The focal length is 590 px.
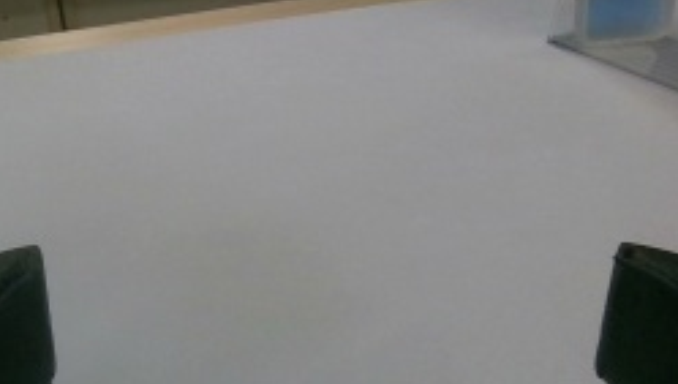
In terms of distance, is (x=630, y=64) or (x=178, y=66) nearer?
(x=178, y=66)

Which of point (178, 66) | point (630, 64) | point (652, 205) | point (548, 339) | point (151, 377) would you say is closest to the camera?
point (151, 377)

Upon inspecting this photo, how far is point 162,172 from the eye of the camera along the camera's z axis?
0.887 feet

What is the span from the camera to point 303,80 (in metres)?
0.369

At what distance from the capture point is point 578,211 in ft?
0.920

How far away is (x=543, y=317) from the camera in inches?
8.65

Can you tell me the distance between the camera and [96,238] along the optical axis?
0.745 ft

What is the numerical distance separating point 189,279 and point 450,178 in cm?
13.8

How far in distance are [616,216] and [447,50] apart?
0.628 ft

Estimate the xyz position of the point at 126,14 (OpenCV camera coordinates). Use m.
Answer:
(-0.551, -0.459, 1.504)

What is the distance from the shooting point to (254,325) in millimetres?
200

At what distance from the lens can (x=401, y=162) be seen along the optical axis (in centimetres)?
30.0

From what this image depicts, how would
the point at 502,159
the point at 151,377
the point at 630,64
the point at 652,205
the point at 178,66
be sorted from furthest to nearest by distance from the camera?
the point at 630,64, the point at 178,66, the point at 502,159, the point at 652,205, the point at 151,377

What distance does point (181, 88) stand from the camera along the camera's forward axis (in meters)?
0.342

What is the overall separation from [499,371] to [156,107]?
224mm

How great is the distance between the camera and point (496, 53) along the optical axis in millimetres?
434

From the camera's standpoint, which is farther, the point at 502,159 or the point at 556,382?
the point at 502,159

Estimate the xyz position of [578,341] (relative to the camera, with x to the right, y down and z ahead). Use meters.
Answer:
(0.082, 0.052, 0.211)

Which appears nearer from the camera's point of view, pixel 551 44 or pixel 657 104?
pixel 657 104

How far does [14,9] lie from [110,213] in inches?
52.26

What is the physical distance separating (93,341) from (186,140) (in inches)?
5.33

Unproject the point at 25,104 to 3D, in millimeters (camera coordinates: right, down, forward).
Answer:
(-171, -48, 308)

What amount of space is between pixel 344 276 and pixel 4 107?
0.702 feet
